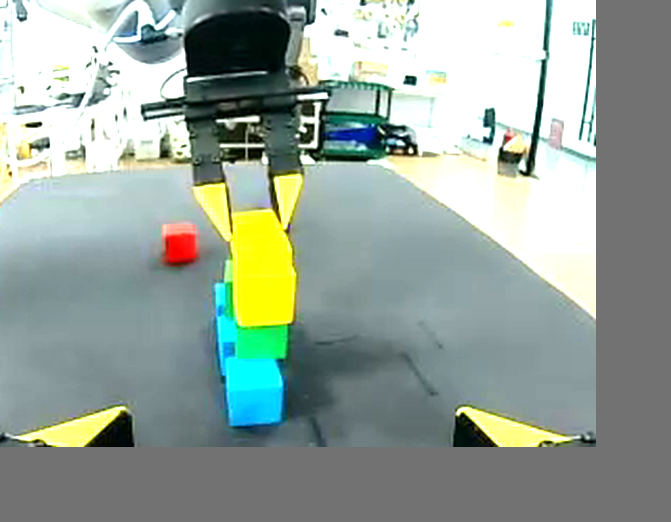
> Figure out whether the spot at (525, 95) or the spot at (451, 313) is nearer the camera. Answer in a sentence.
Checking the spot at (451, 313) against the spot at (525, 95), the one with less depth is the spot at (451, 313).
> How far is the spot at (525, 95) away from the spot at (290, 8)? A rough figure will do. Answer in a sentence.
The spot at (525, 95) and the spot at (290, 8) sit about 3.1 meters from each other.
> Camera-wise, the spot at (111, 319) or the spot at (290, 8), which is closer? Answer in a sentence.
Between the spot at (111, 319) and the spot at (290, 8), the lens is nearest to the spot at (111, 319).
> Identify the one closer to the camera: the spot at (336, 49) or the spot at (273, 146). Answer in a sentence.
Between the spot at (336, 49) and the spot at (273, 146), the lens is nearest to the spot at (273, 146).
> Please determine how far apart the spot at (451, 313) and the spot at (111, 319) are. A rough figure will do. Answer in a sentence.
The real-world distance between the spot at (451, 313) and the spot at (111, 319) is approximately 0.3 meters.
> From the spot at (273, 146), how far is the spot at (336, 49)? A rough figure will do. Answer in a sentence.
The distance separating the spot at (273, 146) and the spot at (336, 49) is roughly 4.4 meters.
